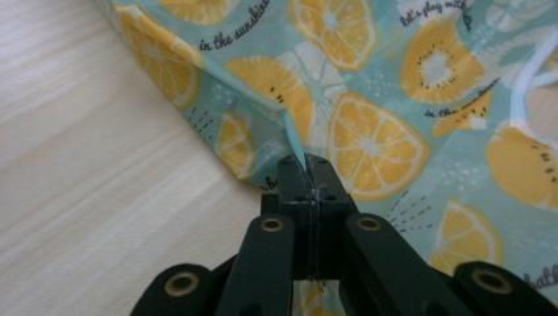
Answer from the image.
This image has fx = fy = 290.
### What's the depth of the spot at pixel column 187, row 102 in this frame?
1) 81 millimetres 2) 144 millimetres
2

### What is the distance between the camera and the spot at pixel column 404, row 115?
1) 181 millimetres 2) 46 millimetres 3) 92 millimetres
1

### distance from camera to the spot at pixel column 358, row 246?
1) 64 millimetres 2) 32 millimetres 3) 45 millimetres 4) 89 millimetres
1

